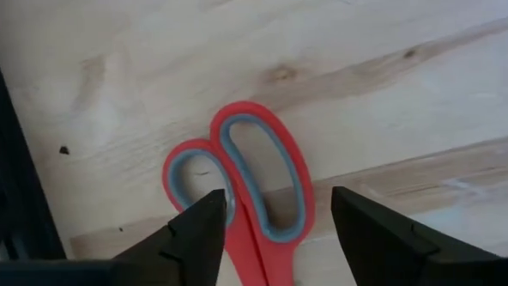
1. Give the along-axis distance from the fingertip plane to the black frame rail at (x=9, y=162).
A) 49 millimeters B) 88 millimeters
A)
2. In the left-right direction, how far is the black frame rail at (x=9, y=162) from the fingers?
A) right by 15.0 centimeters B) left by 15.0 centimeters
B)
